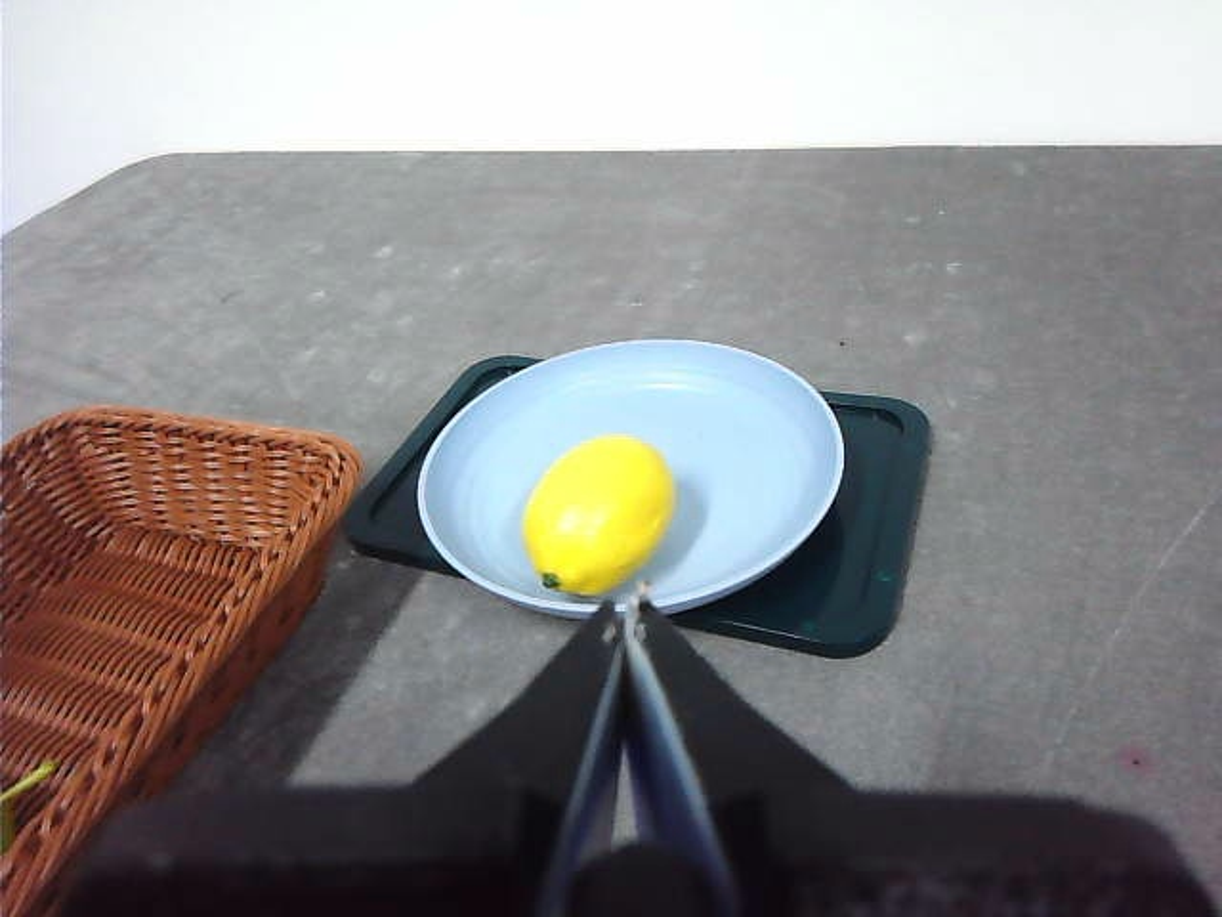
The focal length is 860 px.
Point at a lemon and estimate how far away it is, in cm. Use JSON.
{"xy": [600, 507], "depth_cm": 34.4}
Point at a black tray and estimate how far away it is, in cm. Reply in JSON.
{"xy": [829, 602], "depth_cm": 35.3}
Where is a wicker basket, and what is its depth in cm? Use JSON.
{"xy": [167, 535], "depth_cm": 43.5}
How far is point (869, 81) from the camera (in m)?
0.674
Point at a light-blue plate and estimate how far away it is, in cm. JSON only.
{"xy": [749, 440], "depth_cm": 42.7}
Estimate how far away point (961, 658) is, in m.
0.332
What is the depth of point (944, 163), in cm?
66.2
